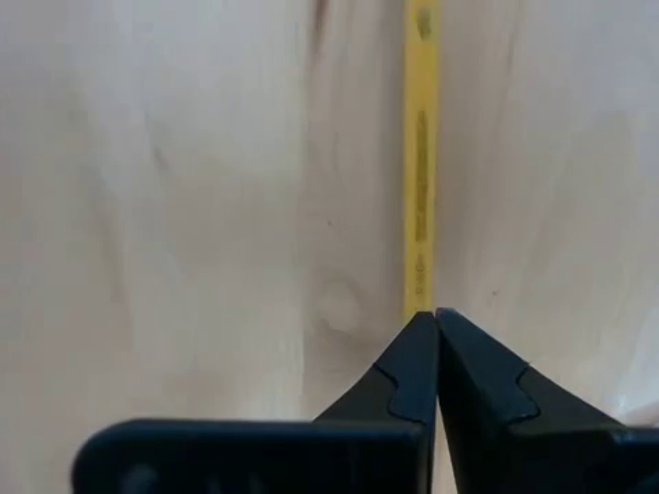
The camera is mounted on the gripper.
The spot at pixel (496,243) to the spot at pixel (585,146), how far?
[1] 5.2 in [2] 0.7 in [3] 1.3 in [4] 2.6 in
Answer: [3] 1.3 in
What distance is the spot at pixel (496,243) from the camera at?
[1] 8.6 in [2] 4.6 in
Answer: [2] 4.6 in
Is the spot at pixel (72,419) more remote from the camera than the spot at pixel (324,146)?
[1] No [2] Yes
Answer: [2] Yes
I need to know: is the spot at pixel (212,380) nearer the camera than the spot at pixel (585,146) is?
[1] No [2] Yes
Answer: [1] No
